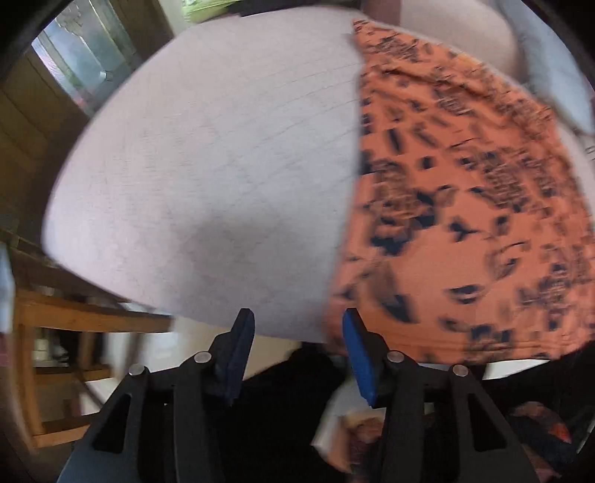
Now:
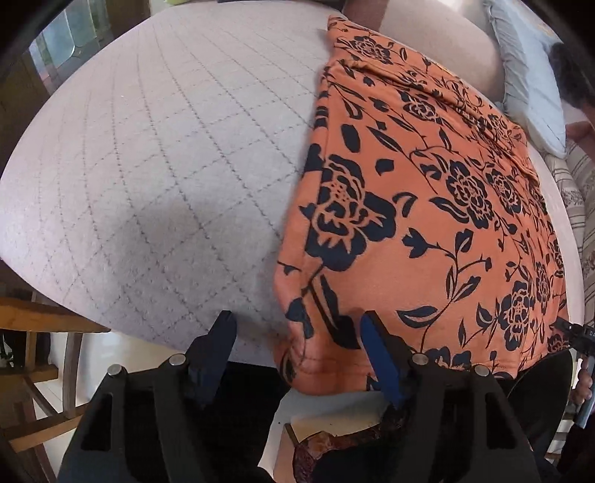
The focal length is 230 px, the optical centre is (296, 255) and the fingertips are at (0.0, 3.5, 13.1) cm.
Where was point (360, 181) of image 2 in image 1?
[407, 178]
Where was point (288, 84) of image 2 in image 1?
[330, 94]
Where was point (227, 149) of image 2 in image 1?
[290, 158]
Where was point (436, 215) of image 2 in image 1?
[476, 203]
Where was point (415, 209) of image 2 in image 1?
[457, 199]
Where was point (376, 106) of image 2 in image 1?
[413, 107]
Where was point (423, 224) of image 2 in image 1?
[465, 212]
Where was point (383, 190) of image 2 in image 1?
[427, 184]
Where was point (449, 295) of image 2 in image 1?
[491, 275]
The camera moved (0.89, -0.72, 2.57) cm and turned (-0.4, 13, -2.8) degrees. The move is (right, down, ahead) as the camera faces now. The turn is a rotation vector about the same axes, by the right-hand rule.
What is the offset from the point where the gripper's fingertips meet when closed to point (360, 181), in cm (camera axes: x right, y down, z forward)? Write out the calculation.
Match in image 1: (407, 178)
Lens distortion: too large to triangulate
Depth ≈ 13.8 cm
Right of the camera ≈ 4.1 cm
Down from the camera ≈ -4.8 cm
Offset = (right, down, depth) − fingertips = (4.1, -4.8, 13.8) − (0.0, 3.5, 13.1) = (4.1, -8.3, 0.7) cm
If I closed now, would that point be between the fingertips? no
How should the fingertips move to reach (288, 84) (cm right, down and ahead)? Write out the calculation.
Match in image 1: (330, 94)
Lens distortion: too large to triangulate
Depth ≈ 17.5 cm
Right of the camera ≈ -0.9 cm
Down from the camera ≈ -16.5 cm
Offset = (right, down, depth) − fingertips = (-0.9, -16.5, 17.5) − (0.0, 3.5, 13.1) = (-0.9, -20.0, 4.4) cm
If I closed now, would that point be between the fingertips? no
